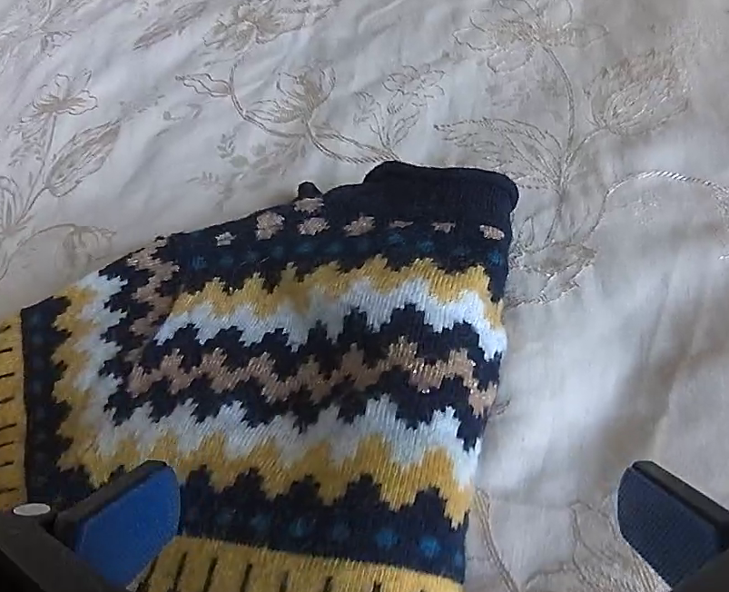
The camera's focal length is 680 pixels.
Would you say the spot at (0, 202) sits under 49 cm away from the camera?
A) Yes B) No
A
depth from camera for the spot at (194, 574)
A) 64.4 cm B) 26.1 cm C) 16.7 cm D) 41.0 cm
C
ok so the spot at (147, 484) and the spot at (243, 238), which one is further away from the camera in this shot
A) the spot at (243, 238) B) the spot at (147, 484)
A
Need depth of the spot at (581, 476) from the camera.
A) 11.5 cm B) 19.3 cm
B
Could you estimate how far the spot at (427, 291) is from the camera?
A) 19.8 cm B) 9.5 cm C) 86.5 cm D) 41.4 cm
A
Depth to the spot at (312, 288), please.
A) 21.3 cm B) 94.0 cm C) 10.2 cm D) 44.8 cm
A
